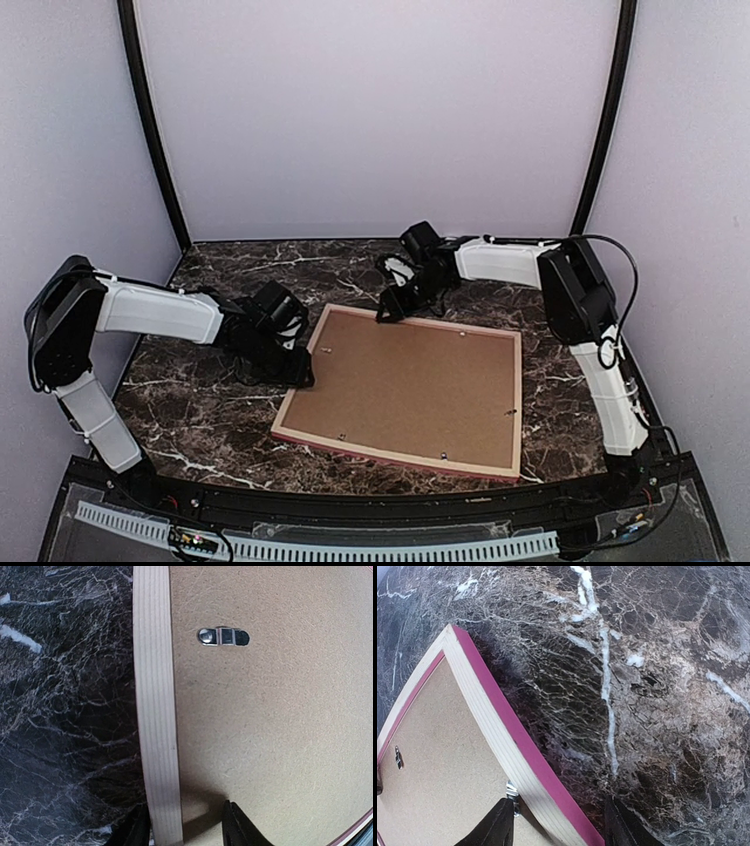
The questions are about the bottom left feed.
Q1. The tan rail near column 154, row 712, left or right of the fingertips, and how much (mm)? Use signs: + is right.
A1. -13

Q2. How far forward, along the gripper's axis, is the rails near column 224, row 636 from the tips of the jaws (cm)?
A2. 2.9

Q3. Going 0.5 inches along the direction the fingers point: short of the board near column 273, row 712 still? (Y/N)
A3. Y

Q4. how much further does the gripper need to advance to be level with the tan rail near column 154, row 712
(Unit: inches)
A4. 0.3

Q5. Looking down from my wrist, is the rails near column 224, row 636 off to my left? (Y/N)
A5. N

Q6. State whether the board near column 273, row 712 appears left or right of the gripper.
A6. right

